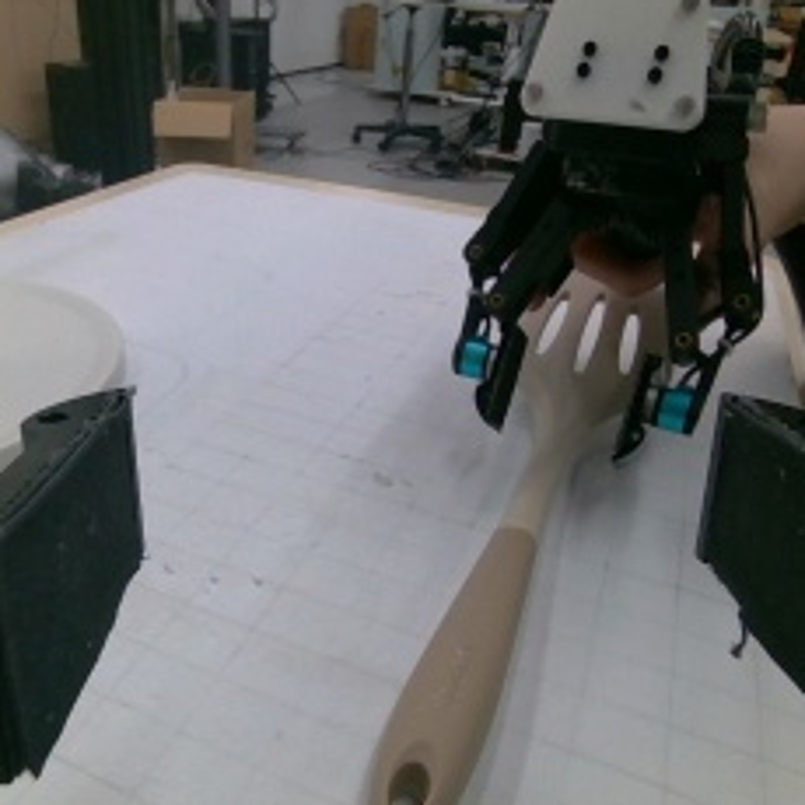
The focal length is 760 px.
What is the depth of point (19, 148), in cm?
241.2
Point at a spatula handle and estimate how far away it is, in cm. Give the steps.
Location: (442, 719)
Edge pixels: (420, 660), (499, 697)
Size in the image = sqrt((499 - 420)^2 + (697 - 660)^2) = 87 px
Physical size: about 2.3 cm
Depth = focal length * physical size / size in the image = 760 * 2.3 / 87 = 20.1 cm
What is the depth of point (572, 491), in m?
0.302
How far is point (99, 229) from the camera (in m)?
0.548
